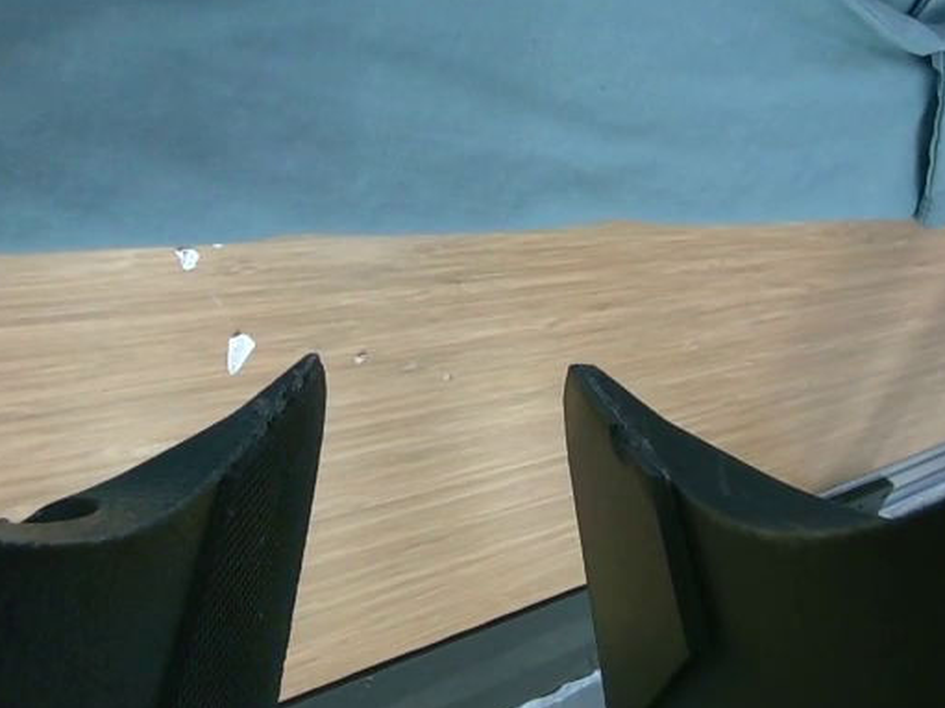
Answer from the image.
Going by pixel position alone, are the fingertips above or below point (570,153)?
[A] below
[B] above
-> A
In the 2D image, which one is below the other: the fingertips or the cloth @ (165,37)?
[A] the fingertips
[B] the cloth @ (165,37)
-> A
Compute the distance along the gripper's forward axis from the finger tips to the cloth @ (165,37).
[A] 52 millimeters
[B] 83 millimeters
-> B
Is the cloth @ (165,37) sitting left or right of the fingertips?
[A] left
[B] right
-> A
